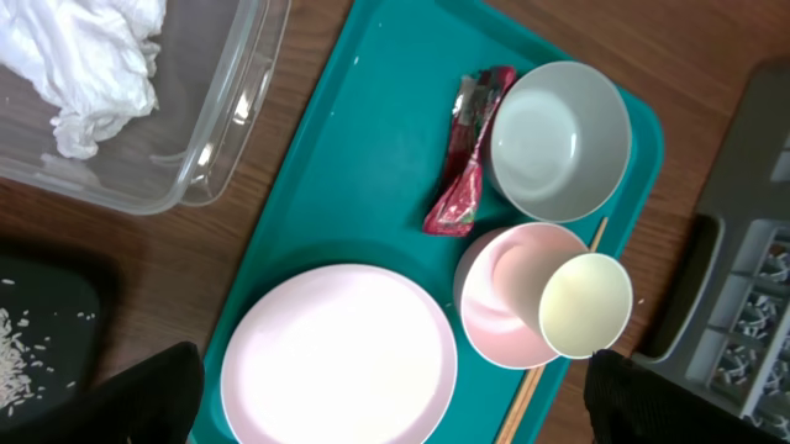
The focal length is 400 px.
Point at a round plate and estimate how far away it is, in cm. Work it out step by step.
Position in the image: (340, 358)
Endpoints: (226, 353), (456, 353)
Size in the image = 456 − 226 = 230 px
True size ≈ 18.4 cm
Distance = focal length × true size ÷ size in the image = 400 × 18.4 ÷ 230 = 32.0 cm
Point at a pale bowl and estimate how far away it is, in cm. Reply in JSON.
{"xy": [558, 139], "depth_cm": 34.8}
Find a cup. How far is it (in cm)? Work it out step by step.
Position in the image: (586, 306)
Endpoints: (502, 298), (630, 310)
Size in the image = √((630 − 502)² + (310 − 298)²) = 129 px
True size ≈ 9.0 cm
Distance = focal length × true size ÷ size in the image = 400 × 9.0 ÷ 129 = 27.9 cm
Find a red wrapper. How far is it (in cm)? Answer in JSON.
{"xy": [467, 185], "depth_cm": 30.7}
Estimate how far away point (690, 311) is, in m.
0.374
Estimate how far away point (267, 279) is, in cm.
31.1
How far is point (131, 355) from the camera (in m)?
0.299
